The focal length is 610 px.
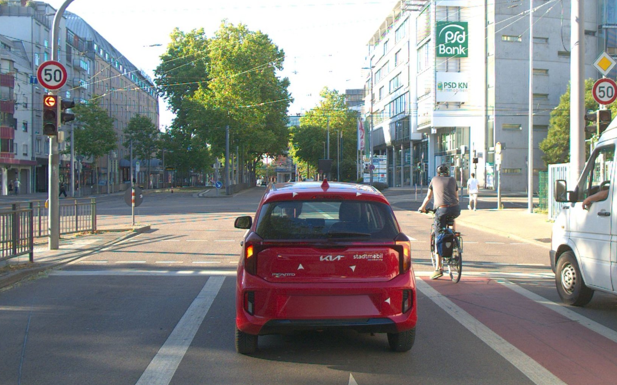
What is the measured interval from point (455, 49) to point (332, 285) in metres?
64.5

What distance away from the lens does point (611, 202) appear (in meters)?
6.86

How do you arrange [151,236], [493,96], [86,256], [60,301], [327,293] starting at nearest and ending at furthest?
[327,293] → [60,301] → [86,256] → [151,236] → [493,96]

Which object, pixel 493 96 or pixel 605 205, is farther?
pixel 493 96

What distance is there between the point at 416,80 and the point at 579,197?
6909cm

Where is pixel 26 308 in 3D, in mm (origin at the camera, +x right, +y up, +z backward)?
(-3316, -1297, -7397)

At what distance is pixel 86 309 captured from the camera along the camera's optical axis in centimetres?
736

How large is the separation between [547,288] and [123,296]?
19.7ft

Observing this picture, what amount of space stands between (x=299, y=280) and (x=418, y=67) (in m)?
72.4

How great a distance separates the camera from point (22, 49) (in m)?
77.2

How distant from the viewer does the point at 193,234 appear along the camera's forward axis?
17.0 meters

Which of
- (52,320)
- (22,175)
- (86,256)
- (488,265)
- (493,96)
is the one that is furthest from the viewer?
(22,175)

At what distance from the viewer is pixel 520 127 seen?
61.6 metres

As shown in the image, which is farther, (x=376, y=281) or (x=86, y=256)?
(x=86, y=256)

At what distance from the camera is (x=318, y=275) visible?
511 cm

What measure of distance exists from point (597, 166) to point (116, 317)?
5.85 meters

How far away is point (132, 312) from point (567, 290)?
5.51 meters

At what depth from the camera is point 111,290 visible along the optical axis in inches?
335

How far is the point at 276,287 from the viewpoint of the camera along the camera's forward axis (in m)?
5.10

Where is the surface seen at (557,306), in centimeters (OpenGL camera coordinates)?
(316, -138, -767)

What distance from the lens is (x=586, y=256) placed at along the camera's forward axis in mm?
7472

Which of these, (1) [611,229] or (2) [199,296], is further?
(2) [199,296]

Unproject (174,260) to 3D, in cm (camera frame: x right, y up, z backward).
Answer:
(-250, -121, -1155)
